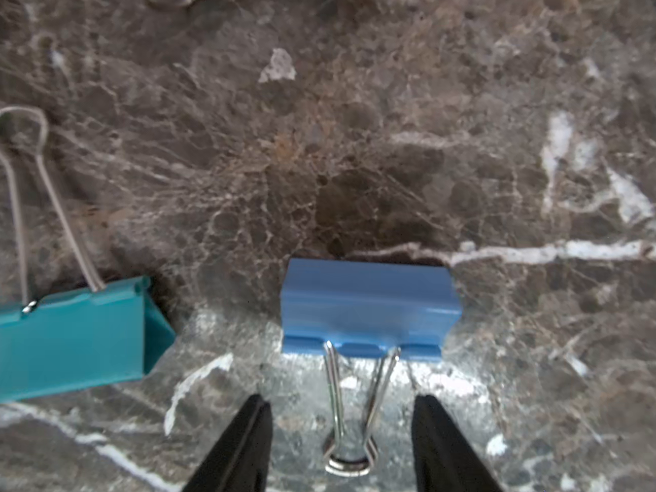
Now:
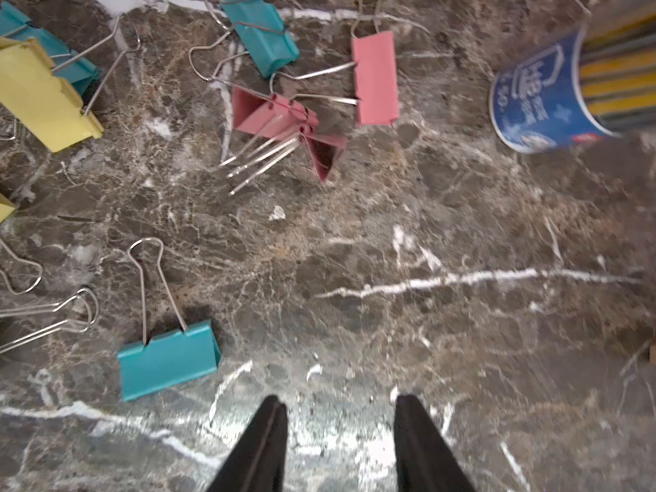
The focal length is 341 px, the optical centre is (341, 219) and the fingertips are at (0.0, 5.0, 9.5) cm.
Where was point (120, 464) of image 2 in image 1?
[40, 468]
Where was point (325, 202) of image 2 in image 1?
[390, 45]
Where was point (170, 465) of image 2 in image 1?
[112, 482]
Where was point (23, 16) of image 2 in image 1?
out of view
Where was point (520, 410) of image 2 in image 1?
out of view
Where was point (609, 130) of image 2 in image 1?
out of view
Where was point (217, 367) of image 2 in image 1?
[162, 363]
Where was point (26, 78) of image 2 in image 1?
out of view
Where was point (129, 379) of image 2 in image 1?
[0, 367]
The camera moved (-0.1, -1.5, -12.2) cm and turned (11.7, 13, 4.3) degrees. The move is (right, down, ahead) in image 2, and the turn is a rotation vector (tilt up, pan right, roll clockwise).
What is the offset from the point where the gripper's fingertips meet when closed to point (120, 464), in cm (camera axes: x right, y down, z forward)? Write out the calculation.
Match in image 1: (40, 468)
Lens distortion: small
Corrected for the turn = (40, 468) rotated by (-11.7, -13, -4.3) degrees = (-220, 760)
Parallax in x = -220 - 120 = -340 px
Pixels from centre = -220 - 341 = -561 px
Depth = (focal length × move right - pixels from centre × move ahead) / parallax = (341 × (-0.1) - (-561) × (-12.2)) / (-340) = (-34.1 - 6844.2) / (-340) = -6878.3 / (-340) = 20.2 cm
Right of the camera ≈ -13.1 cm
Down from the camera ≈ 13.6 cm
Offset = (right, down, depth) - fingertips = (-13.1, 13.6, 20.2) - (0.0, 5.0, 9.5) = (-13.1, 8.6, 10.7) cm
Between the fingers? no
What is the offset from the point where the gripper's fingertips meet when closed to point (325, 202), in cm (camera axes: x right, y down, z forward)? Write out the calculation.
Match in image 1: (390, 45)
Lens distortion: small
Corrected for the turn = (390, 45) rotated by (-11.7, -13, -4.3) degrees = (302, 126)
Parallax in y = 126 - 202 = -76 px
Pixels from centre = 126 - 219 = -93 px
Depth = (focal length × move down - pixels from centre × move ahead) / parallax = (341 × (-1.5) - (-93) × (-12.2)) / (-76) = (-511.5 - 1134.6) / (-76) = -1646.1 / (-76) = 21.7 cm
Right of the camera = (x - centre x) × depth / focal length = (325 - 341) × 21.7 / 341 = -1.0 cm
Down from the camera = (y - centre y) × depth / focal length = (202 - 219) × 21.7 / 341 = -1.1 cm
Offset = (right, down, depth) - fingertips = (-1.0, -1.1, 21.7) - (0.0, 5.0, 9.5) = (-1.0, -6.1, 12.2) cm
Between the fingers? no
